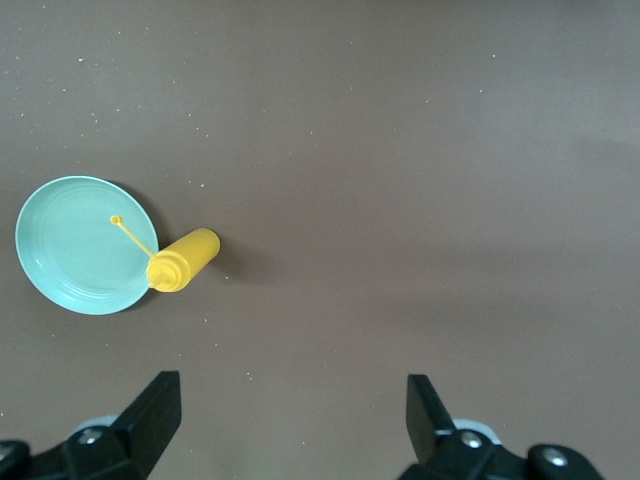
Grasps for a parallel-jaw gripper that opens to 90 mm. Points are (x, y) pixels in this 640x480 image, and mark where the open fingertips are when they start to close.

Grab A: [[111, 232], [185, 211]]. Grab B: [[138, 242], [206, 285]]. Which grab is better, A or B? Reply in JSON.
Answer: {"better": "B", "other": "misses"}

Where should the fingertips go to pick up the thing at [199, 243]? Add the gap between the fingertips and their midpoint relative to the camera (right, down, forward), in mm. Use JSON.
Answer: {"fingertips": [[151, 236], [194, 289]], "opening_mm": 76, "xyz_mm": [-170, 25, 438]}

